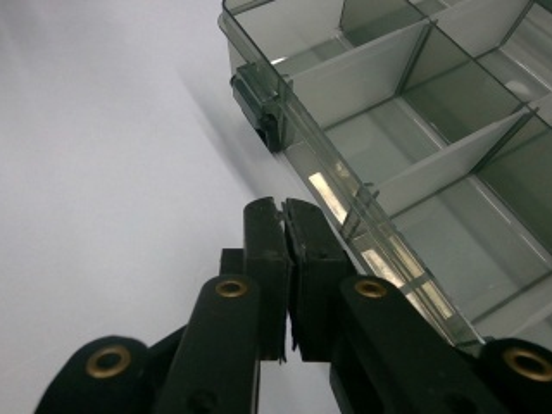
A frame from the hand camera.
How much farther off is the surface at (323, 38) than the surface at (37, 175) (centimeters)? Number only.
3.5
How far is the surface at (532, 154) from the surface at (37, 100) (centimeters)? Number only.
21.0
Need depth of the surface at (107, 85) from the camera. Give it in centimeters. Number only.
17.9
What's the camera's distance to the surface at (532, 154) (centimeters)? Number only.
13.2
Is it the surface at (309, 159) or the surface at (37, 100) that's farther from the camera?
surface at (37, 100)
